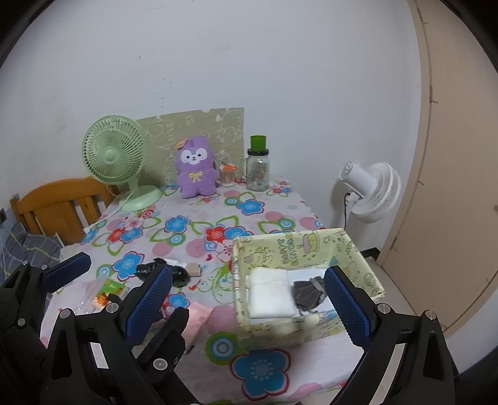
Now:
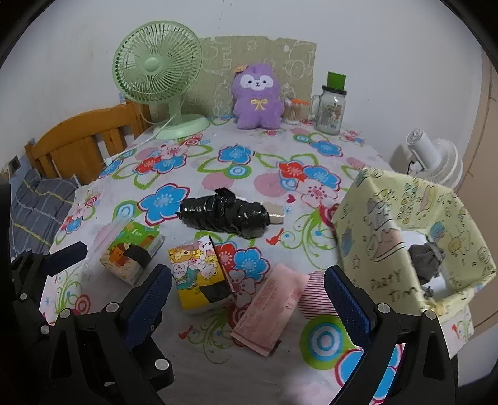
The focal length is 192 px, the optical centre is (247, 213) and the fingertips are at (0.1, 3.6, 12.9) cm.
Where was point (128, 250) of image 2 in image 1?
[108, 297]
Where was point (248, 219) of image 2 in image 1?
[172, 276]
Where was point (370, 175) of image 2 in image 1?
[239, 242]
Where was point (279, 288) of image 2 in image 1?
[191, 315]
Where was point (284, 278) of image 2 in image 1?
[195, 310]
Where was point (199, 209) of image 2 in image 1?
[146, 271]
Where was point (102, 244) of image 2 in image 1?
[91, 294]
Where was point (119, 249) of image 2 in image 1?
[102, 296]
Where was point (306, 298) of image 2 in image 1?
[210, 322]
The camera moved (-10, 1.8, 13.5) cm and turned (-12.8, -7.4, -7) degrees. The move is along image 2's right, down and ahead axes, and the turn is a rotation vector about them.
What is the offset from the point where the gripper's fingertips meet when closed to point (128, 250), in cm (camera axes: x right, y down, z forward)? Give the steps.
Match in image 1: (108, 297)
Lens distortion: too large to triangulate
Estimated depth ≈ 18.6 cm
Right of the camera ≈ -13.7 cm
Down from the camera ≈ 4.3 cm
Offset = (right, down, depth) - fingertips = (-13.7, 4.3, 18.6) - (0.1, 3.6, 12.9) = (-13.8, 0.7, 5.7) cm
Between the fingers? no
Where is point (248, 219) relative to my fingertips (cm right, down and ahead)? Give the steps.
Match in image 1: (172, 276)
Lens distortion: too large to triangulate
Estimated depth ≈ 19.5 cm
Right of the camera = (x - centre x) · depth / focal length = (248 - 247) · 19.5 / 192 = 0.1 cm
Down from the camera = (y - centre y) · depth / focal length = (219 - 213) · 19.5 / 192 = 0.6 cm
Offset = (right, down, depth) - fingertips = (0.1, 0.6, 19.5) - (0.1, 3.6, 12.9) = (0.0, -3.0, 6.6) cm
Between the fingers? no
